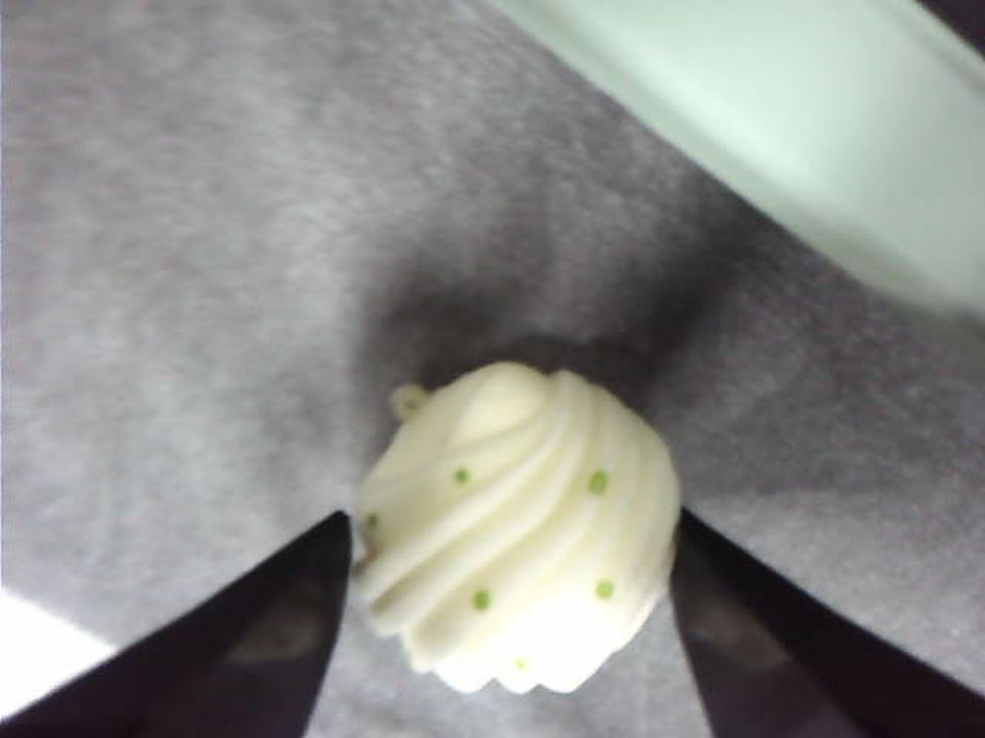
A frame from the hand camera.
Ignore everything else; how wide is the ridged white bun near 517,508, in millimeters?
about 47 mm
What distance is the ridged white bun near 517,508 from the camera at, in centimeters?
about 9.6 cm
